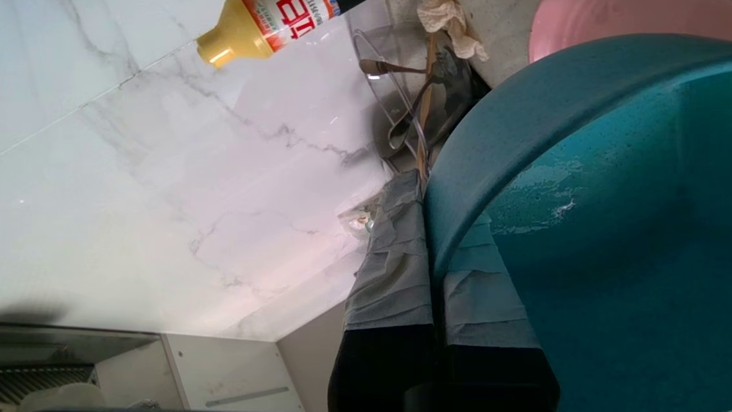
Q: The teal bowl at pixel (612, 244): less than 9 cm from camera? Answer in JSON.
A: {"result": false}
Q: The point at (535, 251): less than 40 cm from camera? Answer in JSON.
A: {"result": true}
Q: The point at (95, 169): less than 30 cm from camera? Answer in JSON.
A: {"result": false}
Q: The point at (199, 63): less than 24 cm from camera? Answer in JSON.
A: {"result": false}
